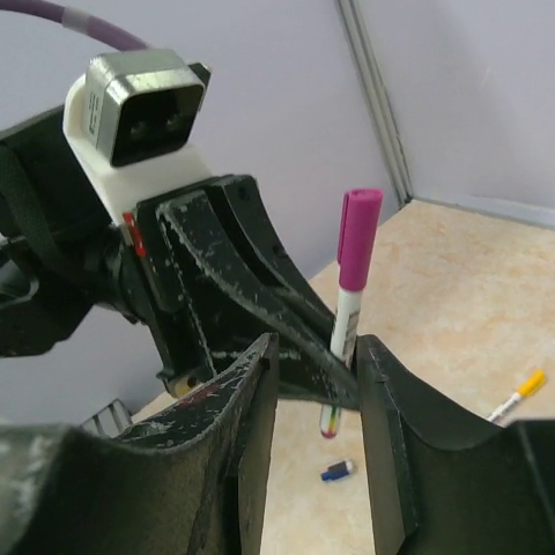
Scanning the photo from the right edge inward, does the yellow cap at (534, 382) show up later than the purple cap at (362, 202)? no
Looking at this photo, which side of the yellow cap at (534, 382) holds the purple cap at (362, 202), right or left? left
